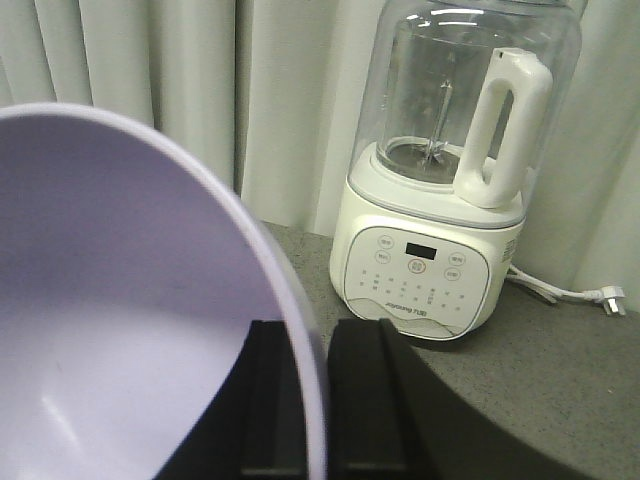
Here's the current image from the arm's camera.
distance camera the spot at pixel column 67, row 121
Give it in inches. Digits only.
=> 4.3
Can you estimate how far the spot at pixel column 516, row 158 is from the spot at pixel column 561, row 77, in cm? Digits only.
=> 8.1
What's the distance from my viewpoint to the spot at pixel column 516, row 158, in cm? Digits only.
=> 47.4
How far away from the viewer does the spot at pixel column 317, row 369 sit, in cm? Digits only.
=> 8.4
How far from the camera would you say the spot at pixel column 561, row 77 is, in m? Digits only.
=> 0.459
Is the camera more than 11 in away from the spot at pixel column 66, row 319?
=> no
